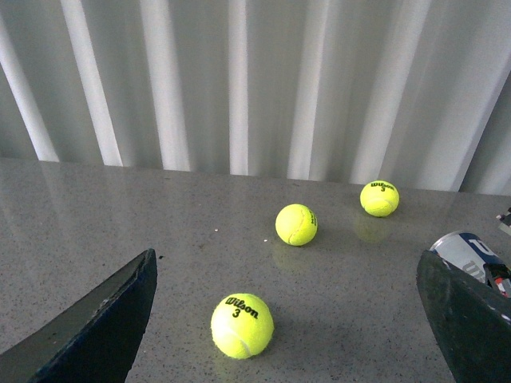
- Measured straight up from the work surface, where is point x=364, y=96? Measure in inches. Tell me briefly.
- Its height is 7.7 in.
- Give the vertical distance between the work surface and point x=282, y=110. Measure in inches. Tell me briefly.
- It's 6.2 in up.
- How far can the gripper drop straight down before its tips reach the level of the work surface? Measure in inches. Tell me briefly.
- The tips are 10.4 in up.
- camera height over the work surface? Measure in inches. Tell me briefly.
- The camera is at 13.2 in.
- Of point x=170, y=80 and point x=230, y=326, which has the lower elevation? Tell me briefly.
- It's point x=230, y=326.
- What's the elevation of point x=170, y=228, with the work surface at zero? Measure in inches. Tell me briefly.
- Its height is 0.0 in.
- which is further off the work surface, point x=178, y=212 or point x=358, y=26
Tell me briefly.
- Point x=358, y=26 is higher.
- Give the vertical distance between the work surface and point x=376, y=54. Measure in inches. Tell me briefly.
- It's 10.7 in up.
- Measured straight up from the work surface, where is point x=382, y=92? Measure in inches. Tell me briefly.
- Its height is 8.1 in.
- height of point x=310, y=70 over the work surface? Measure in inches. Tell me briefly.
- It's 9.3 in up.
